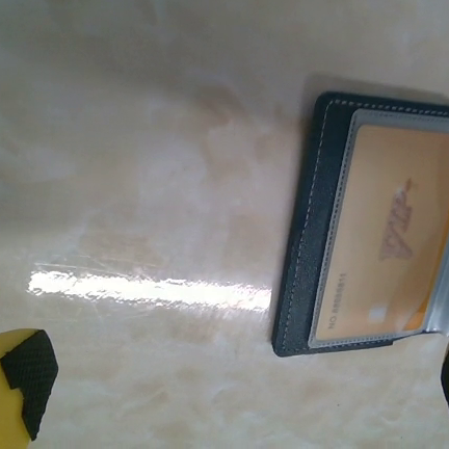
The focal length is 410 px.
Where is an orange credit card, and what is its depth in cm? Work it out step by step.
Location: (406, 176)
Endpoints: (368, 335), (416, 130)
Apparent span = sqrt((416 - 368)^2 + (335 - 130)^2) = 211 px
Real span ≈ 8.7 cm
Depth = focal length * real span / apparent span = 410 * 8.7 / 211 = 16.9 cm
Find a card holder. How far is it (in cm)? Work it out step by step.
Location: (436, 212)
Endpoints: (419, 333), (448, 108)
Apparent span = sqrt((448 - 419)^2 + (333 - 108)^2) = 227 px
Real span ≈ 9.8 cm
Depth = focal length * real span / apparent span = 410 * 9.8 / 227 = 17.7 cm
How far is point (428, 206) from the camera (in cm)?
16.1
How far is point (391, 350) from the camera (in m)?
0.19
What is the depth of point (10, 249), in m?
0.12
